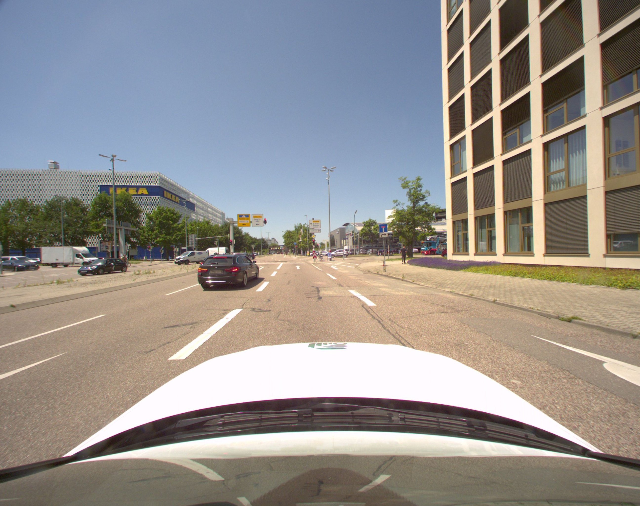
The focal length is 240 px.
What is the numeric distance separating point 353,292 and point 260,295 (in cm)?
345

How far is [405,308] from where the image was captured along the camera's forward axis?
630 centimetres

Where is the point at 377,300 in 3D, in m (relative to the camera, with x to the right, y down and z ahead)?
(1.65, 1.48, 7.39)

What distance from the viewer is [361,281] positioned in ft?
40.2

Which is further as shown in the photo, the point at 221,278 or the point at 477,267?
the point at 477,267

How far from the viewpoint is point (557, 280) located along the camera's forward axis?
385 inches

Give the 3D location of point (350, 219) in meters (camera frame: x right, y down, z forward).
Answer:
(6.02, -7.37, 55.90)

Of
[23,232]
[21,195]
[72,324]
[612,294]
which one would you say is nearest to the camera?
[72,324]

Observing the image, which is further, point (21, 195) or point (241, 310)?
point (21, 195)

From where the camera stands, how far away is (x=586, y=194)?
1225 centimetres

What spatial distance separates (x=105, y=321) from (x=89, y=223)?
271 feet

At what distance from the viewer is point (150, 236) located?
63.4 m

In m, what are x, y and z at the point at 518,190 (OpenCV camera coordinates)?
(12.90, -4.01, 15.89)

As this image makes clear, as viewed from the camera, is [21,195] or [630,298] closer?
[630,298]

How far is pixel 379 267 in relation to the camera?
21570 millimetres

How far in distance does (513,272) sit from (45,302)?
1903 centimetres

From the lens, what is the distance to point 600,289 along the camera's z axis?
7.71 m

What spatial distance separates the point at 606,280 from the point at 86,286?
21.3 m

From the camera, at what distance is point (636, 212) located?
10.5 m

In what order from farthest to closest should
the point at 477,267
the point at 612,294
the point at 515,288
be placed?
the point at 477,267
the point at 515,288
the point at 612,294

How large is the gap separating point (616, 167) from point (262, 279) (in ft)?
62.0

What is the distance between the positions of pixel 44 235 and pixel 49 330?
84.4m

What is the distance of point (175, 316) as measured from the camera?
234 inches
